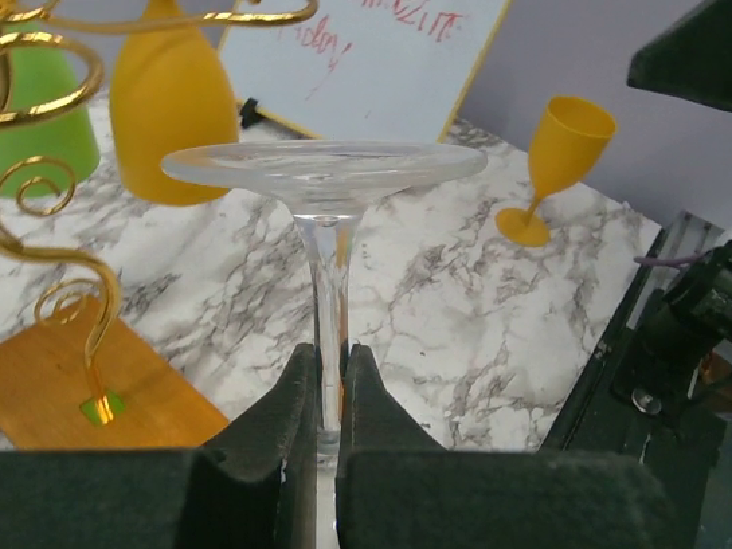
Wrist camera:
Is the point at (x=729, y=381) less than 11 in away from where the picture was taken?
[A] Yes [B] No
B
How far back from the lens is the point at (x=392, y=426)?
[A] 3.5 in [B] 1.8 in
A
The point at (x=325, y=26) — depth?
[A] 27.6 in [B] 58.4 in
A
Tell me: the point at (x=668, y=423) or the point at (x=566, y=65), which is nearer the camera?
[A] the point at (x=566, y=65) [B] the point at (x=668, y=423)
B
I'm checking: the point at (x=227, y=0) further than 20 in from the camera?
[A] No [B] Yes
B
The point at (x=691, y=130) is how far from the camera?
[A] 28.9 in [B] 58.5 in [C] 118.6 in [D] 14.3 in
A
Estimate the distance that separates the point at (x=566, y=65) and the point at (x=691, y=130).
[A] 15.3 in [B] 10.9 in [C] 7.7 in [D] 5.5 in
C
